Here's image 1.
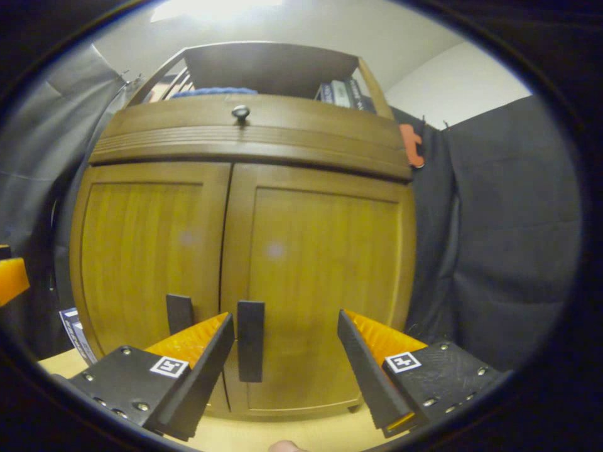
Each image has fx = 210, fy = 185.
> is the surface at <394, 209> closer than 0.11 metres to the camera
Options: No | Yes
No
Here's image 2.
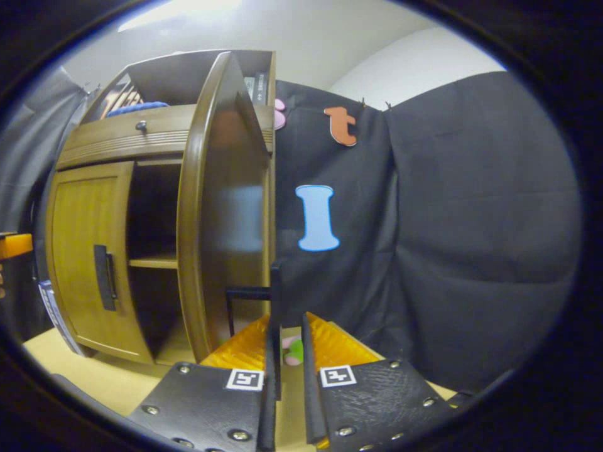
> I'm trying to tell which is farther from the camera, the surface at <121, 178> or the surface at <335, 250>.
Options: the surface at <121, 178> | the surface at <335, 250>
the surface at <335, 250>
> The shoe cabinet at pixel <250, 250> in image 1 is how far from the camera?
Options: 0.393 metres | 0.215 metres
0.215 metres
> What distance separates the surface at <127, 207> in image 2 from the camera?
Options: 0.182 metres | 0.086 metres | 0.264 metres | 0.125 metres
0.264 metres
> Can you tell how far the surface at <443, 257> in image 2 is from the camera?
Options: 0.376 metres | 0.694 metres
0.694 metres
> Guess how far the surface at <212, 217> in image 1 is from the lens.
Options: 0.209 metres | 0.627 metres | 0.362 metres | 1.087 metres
0.209 metres
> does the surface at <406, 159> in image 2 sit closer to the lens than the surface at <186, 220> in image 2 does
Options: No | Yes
No
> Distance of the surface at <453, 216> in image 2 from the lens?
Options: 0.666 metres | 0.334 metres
0.666 metres
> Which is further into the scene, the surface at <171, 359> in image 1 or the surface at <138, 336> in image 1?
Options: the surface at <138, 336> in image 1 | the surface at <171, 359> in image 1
the surface at <138, 336> in image 1
